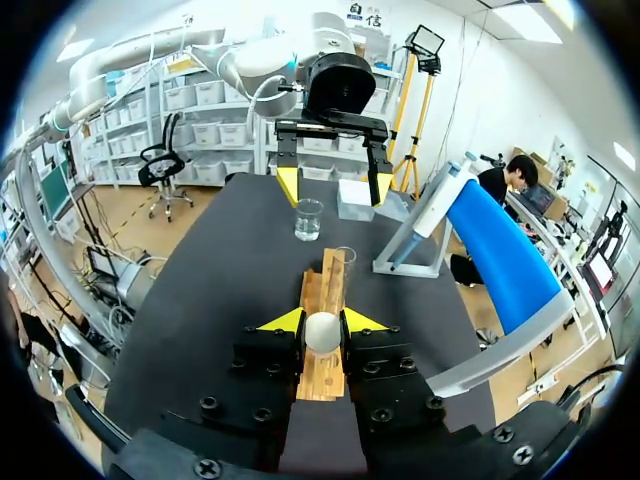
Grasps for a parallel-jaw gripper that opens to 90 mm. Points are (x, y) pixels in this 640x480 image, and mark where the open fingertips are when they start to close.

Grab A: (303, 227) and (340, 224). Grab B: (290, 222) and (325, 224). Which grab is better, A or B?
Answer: B

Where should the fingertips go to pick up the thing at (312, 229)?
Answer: [[289, 224], [327, 223]]

